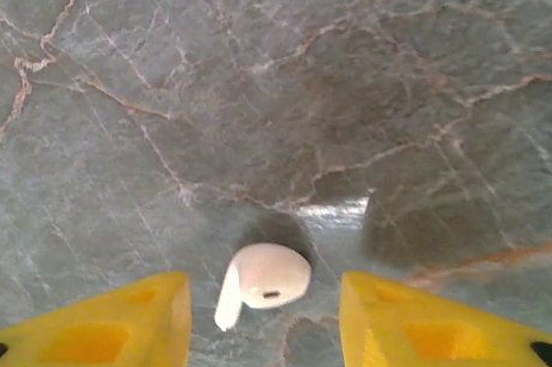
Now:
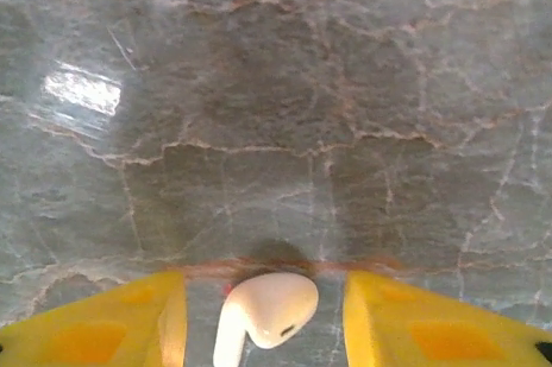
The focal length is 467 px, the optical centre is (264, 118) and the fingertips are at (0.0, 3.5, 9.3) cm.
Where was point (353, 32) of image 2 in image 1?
[406, 17]
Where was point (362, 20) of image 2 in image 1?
[407, 4]
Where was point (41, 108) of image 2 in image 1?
[220, 183]
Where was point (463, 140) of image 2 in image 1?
out of view
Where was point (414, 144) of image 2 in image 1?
[533, 88]
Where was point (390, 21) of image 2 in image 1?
out of view
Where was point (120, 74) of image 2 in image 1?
[256, 135]
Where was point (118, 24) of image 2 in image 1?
[239, 99]
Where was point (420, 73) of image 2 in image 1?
[491, 19]
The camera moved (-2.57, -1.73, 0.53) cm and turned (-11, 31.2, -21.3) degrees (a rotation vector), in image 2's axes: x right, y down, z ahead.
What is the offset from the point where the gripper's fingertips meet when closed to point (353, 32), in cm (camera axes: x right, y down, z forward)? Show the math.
Match in image 1: (406, 17)
Lens distortion: small
Without the rotation = (406, 17) rotated by (11, -31.2, 21.3) degrees = (196, -64)
Disparity in x = 196 - 353 = -157 px
Pixels from centre = 196 - 264 = -68 px
Depth = (focal length * move right - pixels from centre * move ahead) / disparity = (467 * (-2.57) - (-68) * 0.53) / (-157) = (-1200.19 - (-36.04)) / (-157) = -1164.15 / (-157) = 7.4 cm
Right of the camera = (x - centre x) * depth / focal length = (353 - 264) * 7.4 / 467 = 1.4 cm
Down from the camera = (y - centre y) * depth / focal length = (32 - 118) * 7.4 / 467 = -1.4 cm
From the fingertips = (right, down, depth) - fingertips = (1.4, -1.4, 7.4) - (0.0, 3.5, 9.3) = (1.4, -4.9, -1.9) cm
Between the fingers? no
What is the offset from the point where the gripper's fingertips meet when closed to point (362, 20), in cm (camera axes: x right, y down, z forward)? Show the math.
Match in image 1: (407, 4)
Lens distortion: small
Without the rotation = (407, 4) rotated by (11, -31.2, 21.3) degrees = (202, -76)
Disparity in x = 202 - 362 = -160 px
Pixels from centre = 202 - 264 = -62 px
Depth = (focal length * move right - pixels from centre * move ahead) / disparity = (467 * (-2.57) - (-62) * 0.53) / (-160) = (-1200.19 - (-32.86)) / (-160) = -1167.33 / (-160) = 7.3 cm
Right of the camera = (x - centre x) * depth / focal length = (362 - 264) * 7.3 / 467 = 1.5 cm
Down from the camera = (y - centre y) * depth / focal length = (20 - 118) * 7.3 / 467 = -1.5 cm
From the fingertips = (right, down, depth) - fingertips = (1.5, -1.5, 7.3) - (0.0, 3.5, 9.3) = (1.5, -5.0, -2.0) cm
Between the fingers? no
